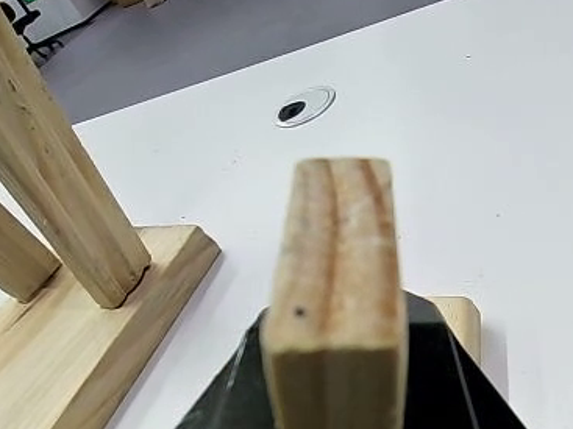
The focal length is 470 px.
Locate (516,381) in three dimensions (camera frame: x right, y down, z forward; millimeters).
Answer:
(88, 64, 168)

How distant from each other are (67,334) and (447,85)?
29.6 centimetres

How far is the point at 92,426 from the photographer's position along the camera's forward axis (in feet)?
0.813

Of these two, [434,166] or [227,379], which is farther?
[434,166]

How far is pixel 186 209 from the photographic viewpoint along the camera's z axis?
1.265 feet

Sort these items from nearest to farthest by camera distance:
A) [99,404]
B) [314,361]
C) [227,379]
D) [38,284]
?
[314,361]
[227,379]
[99,404]
[38,284]

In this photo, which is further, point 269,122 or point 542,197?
point 269,122

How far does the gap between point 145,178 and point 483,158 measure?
0.311m

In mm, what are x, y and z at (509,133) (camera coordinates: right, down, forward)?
(131, -47, 273)

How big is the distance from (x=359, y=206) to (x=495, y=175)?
213 millimetres

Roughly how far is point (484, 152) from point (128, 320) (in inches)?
8.84

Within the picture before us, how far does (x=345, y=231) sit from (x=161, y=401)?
0.219m

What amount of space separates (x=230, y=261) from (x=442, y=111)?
174mm

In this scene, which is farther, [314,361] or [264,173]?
[264,173]

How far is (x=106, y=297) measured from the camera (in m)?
0.278

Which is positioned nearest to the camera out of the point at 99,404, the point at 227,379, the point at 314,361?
the point at 314,361

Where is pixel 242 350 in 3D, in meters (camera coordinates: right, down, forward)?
(-0.007, 0.023, 0.079)

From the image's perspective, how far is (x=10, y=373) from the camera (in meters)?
0.282

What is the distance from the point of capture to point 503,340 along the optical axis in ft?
0.597

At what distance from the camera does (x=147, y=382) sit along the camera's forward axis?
263 mm

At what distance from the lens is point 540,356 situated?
170 mm

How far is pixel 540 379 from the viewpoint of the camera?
163mm

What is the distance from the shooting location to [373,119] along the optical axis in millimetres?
353
